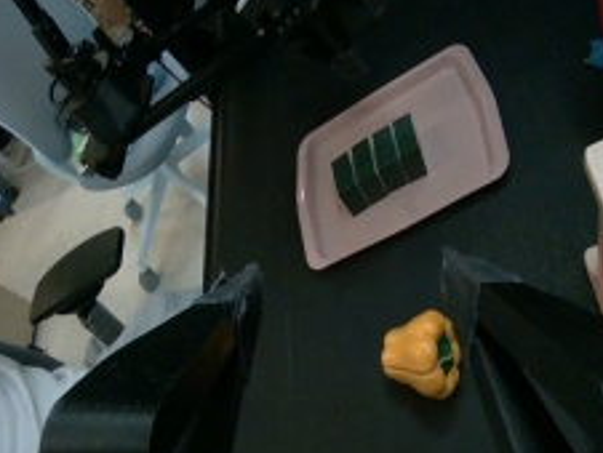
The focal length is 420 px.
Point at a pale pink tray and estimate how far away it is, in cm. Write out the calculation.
Location: (452, 107)
Endpoints: (299, 208), (496, 100)
Span in pixels = sqrt((496 - 299)^2 + (208 - 100)^2) = 225 px
True span: about 22.9 cm
Distance = focal length * true span / span in pixels = 420 * 22.9 / 225 = 42.7 cm
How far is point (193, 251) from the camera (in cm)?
203.1
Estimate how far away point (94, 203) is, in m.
2.720
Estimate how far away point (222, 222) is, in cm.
57.1
